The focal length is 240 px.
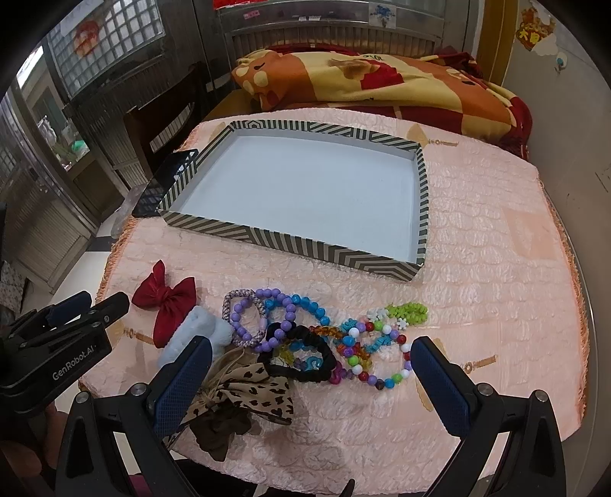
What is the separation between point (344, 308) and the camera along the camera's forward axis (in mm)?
225

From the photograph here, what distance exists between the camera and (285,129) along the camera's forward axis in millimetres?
344

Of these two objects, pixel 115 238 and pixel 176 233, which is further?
pixel 115 238

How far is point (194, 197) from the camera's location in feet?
1.008

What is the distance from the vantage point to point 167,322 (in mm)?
209

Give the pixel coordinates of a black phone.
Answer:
(164, 184)

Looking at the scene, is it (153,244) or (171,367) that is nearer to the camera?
(171,367)

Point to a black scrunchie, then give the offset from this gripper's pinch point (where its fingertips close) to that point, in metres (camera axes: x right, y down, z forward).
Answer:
(306,359), offset (-0.003, 0.045, 0.074)

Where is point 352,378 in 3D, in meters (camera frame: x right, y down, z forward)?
(0.040, 0.097, 0.193)

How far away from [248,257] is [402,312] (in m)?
0.175

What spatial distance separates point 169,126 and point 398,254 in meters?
0.594

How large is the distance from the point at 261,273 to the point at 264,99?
0.361 meters

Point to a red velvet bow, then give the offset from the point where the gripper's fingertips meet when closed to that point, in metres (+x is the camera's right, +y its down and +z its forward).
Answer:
[166,302], offset (-0.153, -0.002, 0.091)

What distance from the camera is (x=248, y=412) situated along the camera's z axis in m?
0.182

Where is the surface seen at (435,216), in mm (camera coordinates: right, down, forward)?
(169, -71, 272)

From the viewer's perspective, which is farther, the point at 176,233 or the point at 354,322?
the point at 176,233

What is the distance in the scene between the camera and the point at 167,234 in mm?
279

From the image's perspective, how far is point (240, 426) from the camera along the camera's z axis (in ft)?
0.530

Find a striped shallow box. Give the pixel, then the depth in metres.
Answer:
[290,237], 0.222 metres

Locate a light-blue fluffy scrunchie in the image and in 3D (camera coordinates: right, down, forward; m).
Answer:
(199, 329), at (-0.090, 0.049, 0.176)

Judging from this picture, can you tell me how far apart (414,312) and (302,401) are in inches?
5.36

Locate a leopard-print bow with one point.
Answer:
(260,394)

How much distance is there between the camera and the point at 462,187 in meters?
0.300
